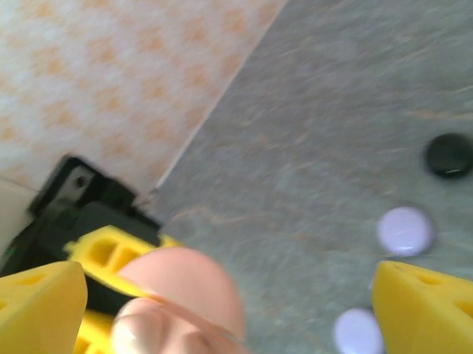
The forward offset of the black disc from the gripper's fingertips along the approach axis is 24.2 centimetres.
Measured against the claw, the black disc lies right.
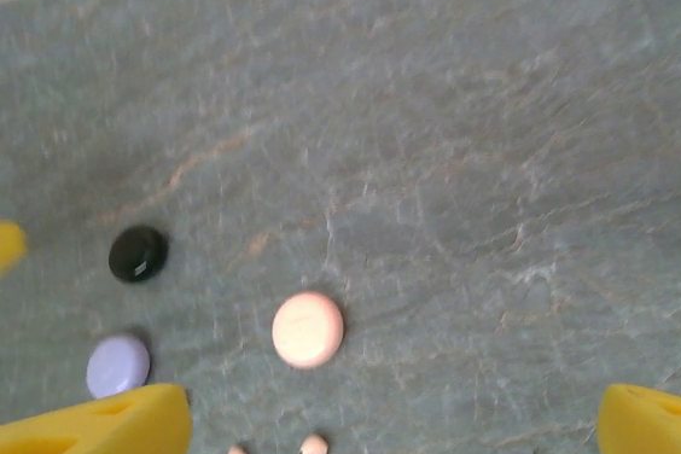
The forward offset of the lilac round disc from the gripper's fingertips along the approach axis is 19.9 centimetres.
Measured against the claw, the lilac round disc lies left.
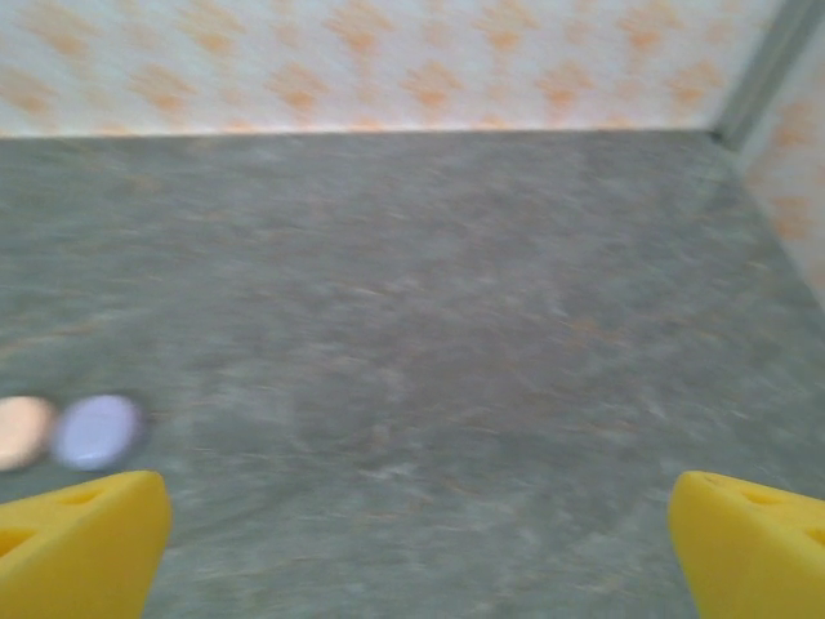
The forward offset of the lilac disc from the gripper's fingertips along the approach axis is 18.5 centimetres.
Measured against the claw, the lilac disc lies left.
